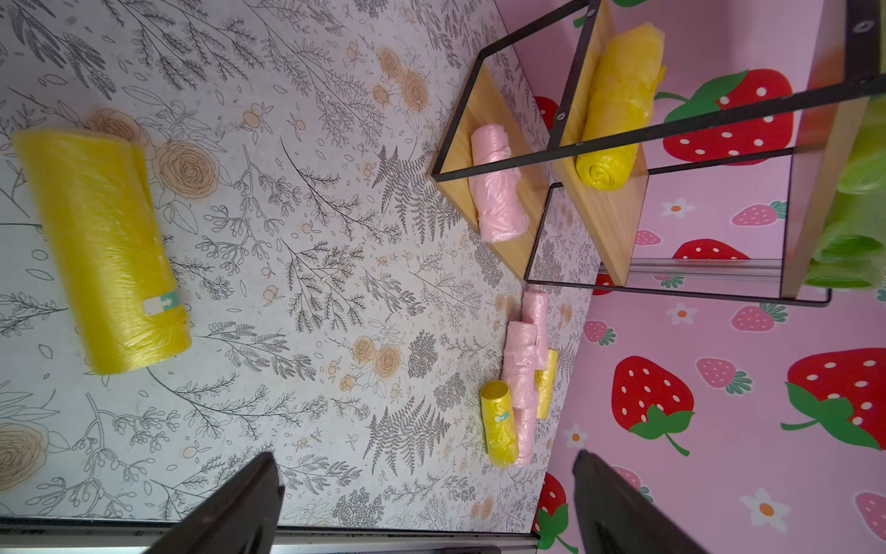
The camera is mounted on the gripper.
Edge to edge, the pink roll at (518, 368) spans 5.6 centimeters.
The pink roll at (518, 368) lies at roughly 53.7 centimeters from the camera.
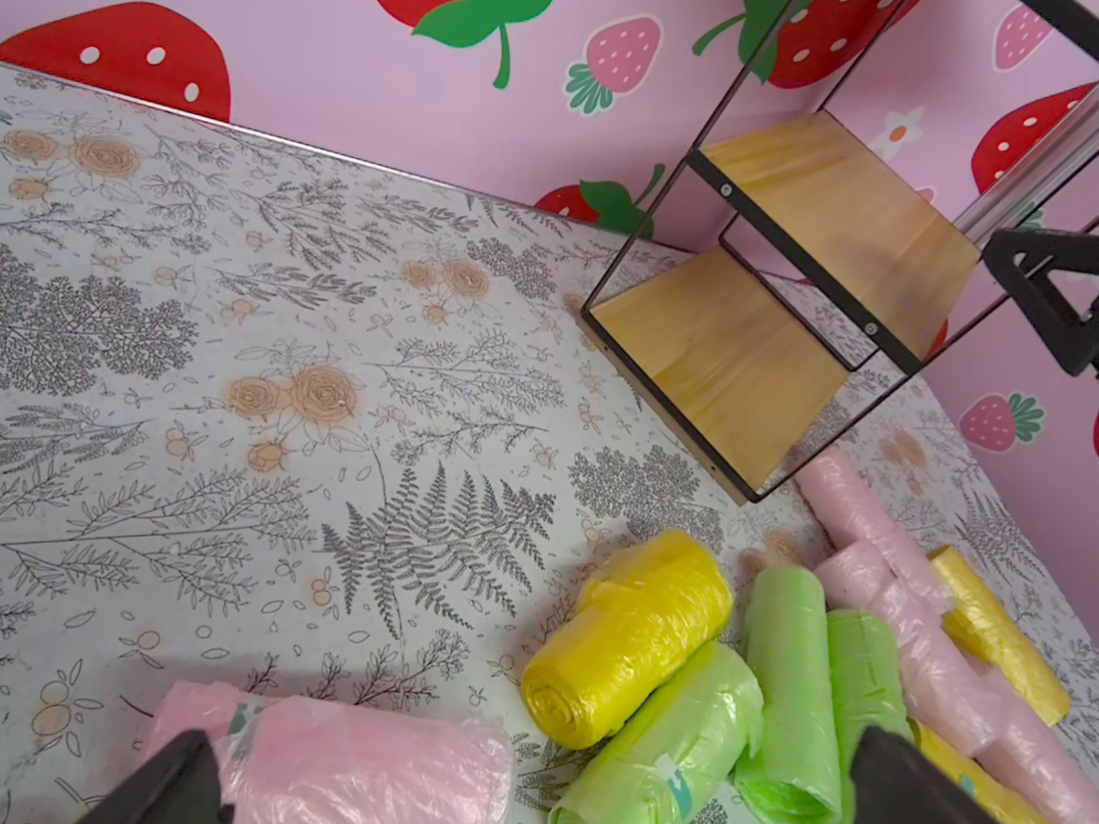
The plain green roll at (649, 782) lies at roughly 32.2 centimeters from the camera.
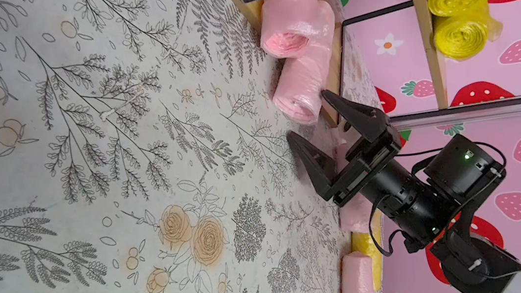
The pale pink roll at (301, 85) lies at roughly 38.2 centimeters from the camera.
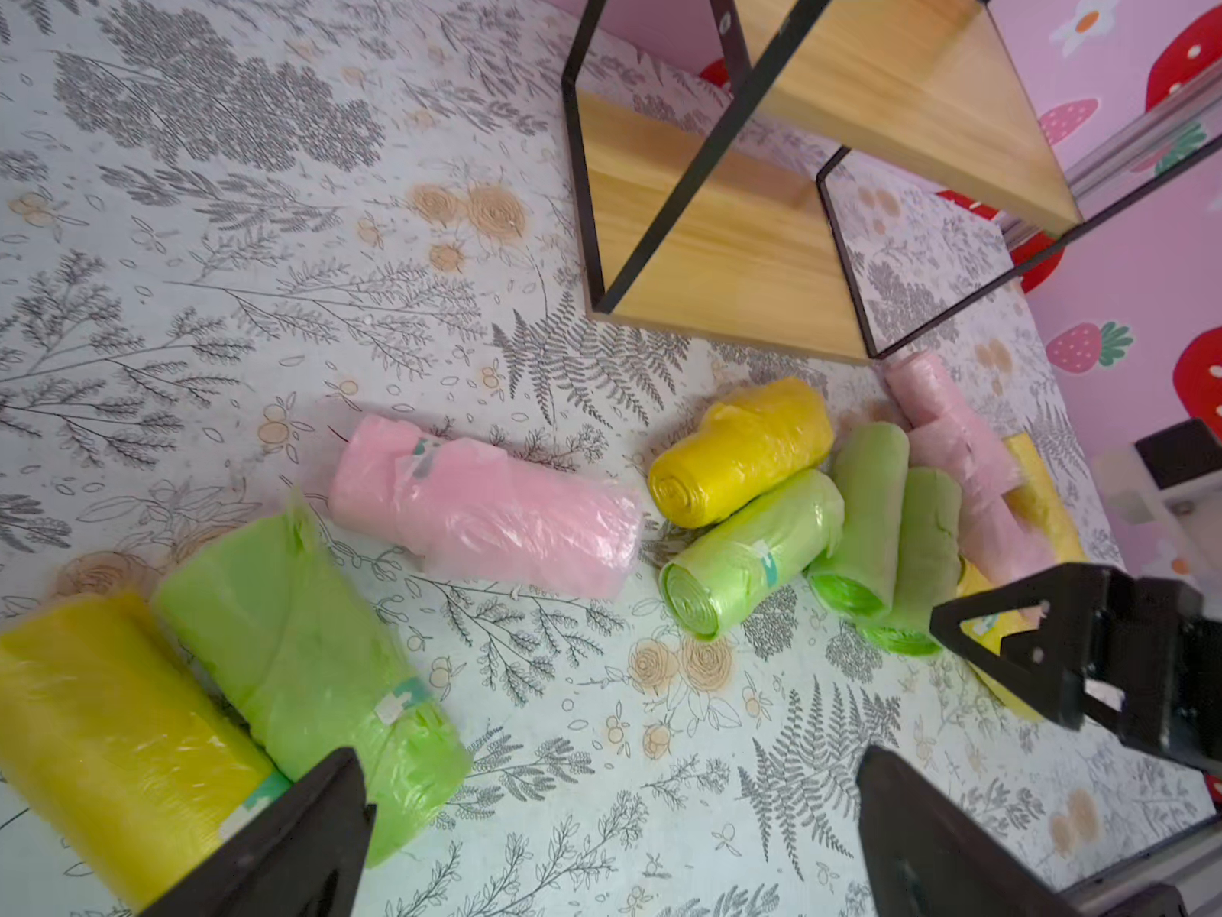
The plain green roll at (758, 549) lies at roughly 30.4 centimeters from the camera.
